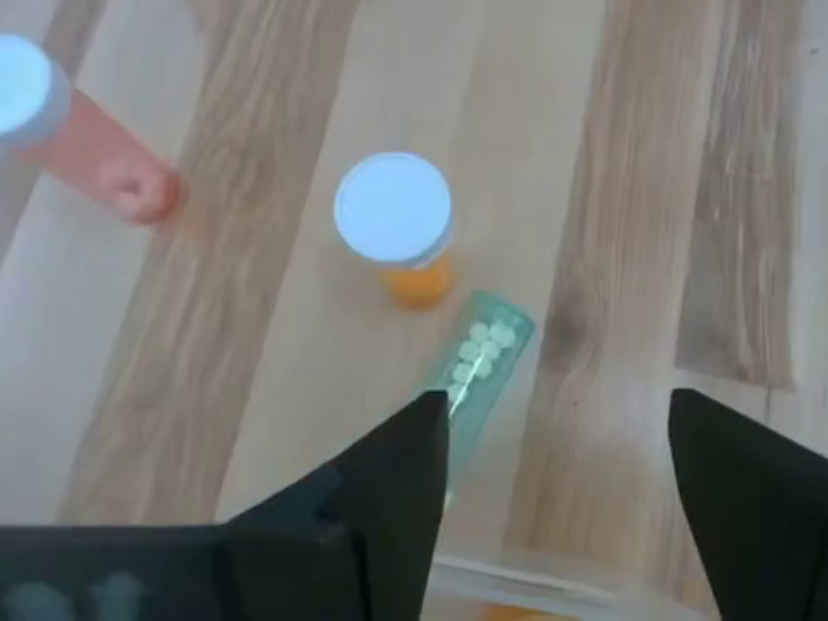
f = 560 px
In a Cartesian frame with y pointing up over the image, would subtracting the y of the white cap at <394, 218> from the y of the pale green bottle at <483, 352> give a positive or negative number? Negative.
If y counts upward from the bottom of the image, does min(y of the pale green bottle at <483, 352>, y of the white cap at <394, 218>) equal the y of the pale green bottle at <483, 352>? Yes.
